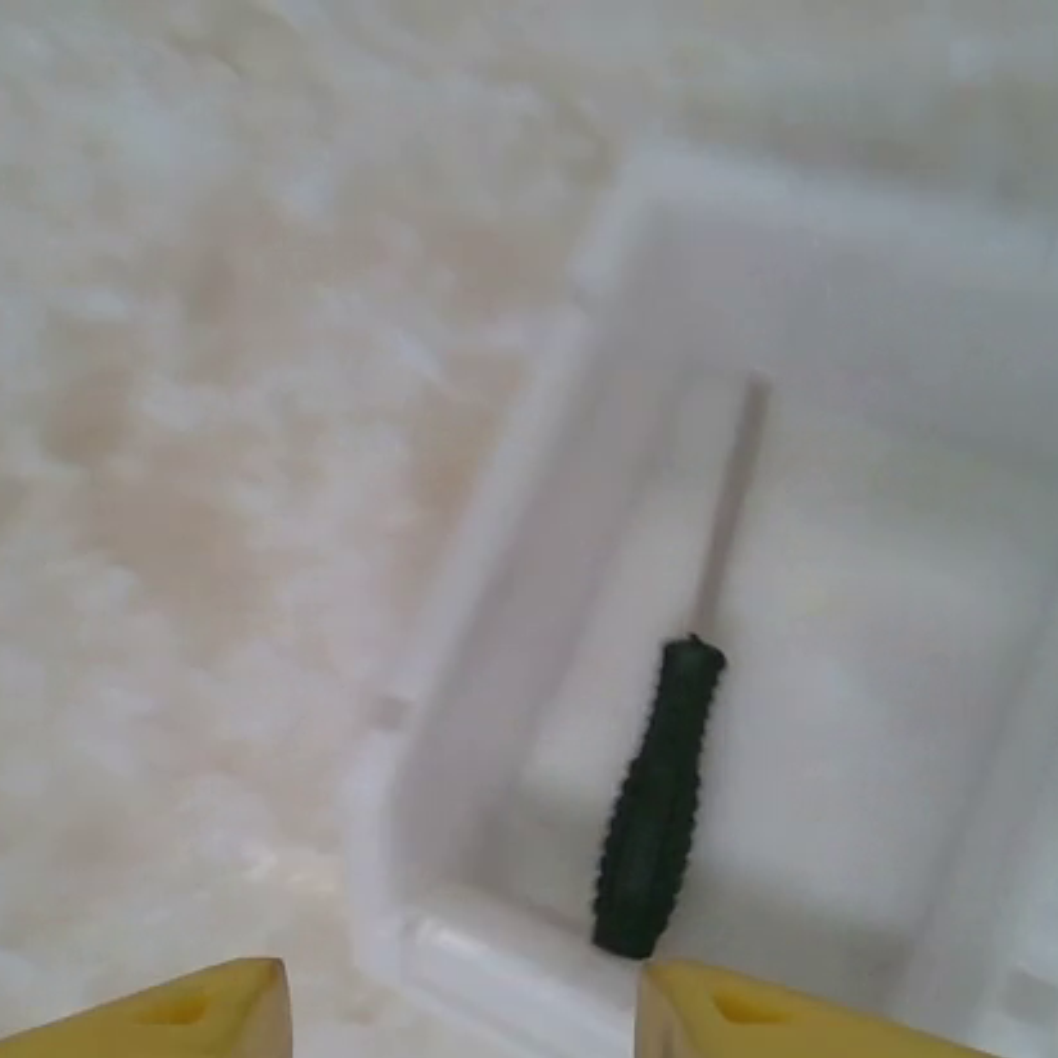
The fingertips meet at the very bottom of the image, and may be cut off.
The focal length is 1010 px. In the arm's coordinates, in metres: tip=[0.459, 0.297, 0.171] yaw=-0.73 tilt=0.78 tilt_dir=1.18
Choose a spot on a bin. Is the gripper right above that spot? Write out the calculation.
Bin: pixel (484, 643)
Where the gripper would land: (668, 946)
Offset right in the picture: about -0.025 m
Offset up in the picture: about 0.059 m
Picture right, in the arm's axes = (cos(yaw), sin(yaw)) = (cos(-0.73), sin(-0.73)) = (0.745, -0.667)
Picture up, in the arm's axes = (-sin(yaw), cos(yaw)) = (0.667, 0.745)
Move = offset right * picture right + offset up * picture up = -0.025 * (0.745, -0.667) + 0.059 * (0.667, 0.745) = (0.021, 0.061) m
Goal = tip + move = (0.459, 0.297) + (0.021, 0.061) = (0.480, 0.358) m
Distance to move = sqrt(0.021^2 + 0.061^2) = 0.065 m
Lined up (within 0.02 m)? 0.065 >= 0.02, so no
